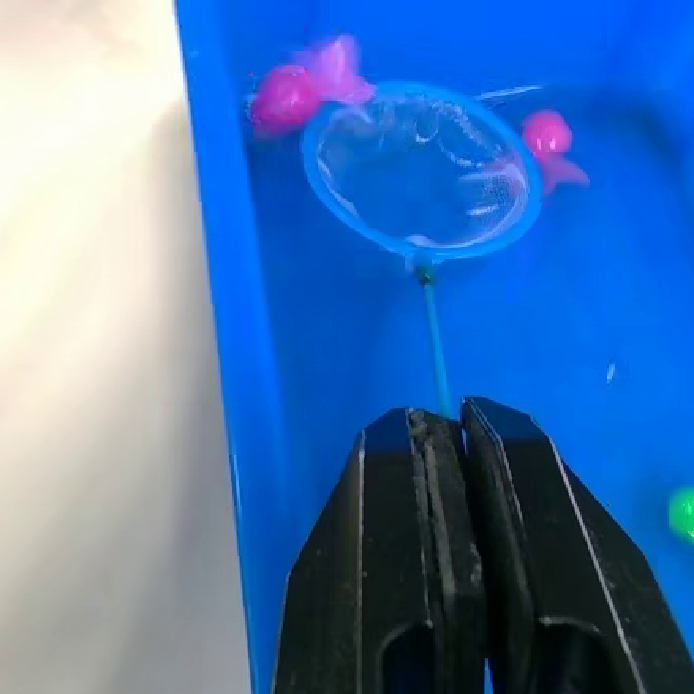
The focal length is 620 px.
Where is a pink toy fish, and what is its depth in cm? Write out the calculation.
Location: (547, 133)
Endpoints: (539, 111), (563, 181)
Apparent span = sqrt((563 - 539)^2 + (181 - 111)^2) = 74 px
Real span: about 2.7 cm
Depth = focal length * real span / apparent span = 620 * 2.7 / 74 = 22.6 cm
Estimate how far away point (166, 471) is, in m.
0.185
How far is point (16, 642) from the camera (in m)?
0.159
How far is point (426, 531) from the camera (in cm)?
6.3
